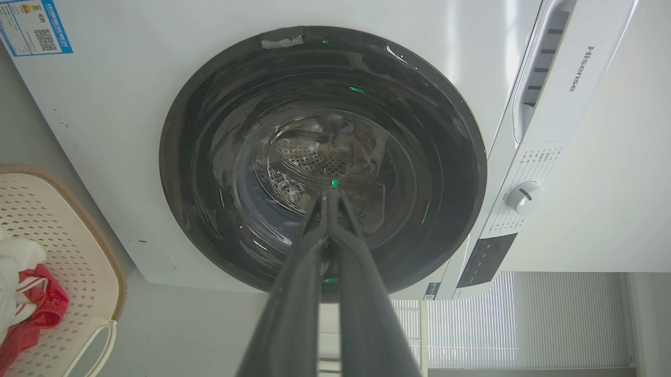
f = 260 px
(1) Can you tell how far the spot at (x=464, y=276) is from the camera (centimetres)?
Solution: 56.7 cm
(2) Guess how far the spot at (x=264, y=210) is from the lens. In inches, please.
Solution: 19.5 in
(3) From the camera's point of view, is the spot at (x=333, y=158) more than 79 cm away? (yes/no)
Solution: no
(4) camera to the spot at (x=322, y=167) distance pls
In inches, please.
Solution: 18.2 in
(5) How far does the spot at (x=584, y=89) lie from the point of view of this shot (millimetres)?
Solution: 341 mm
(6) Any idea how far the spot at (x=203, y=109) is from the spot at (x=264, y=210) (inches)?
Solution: 8.6 in
